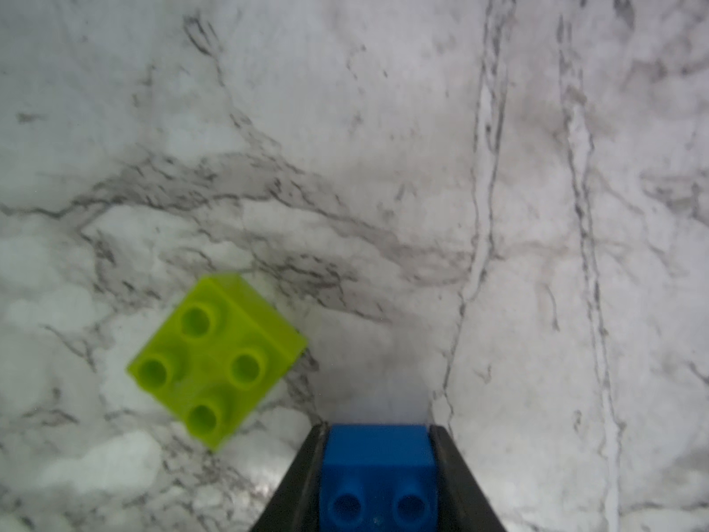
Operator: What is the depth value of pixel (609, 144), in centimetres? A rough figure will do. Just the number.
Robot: 8
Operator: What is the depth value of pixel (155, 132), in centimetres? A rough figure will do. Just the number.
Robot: 9
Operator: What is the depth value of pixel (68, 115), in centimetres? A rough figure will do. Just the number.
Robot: 9
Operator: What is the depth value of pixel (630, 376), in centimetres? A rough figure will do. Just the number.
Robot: 9
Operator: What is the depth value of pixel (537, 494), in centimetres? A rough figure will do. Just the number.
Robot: 9
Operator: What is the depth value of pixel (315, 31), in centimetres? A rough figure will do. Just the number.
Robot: 9
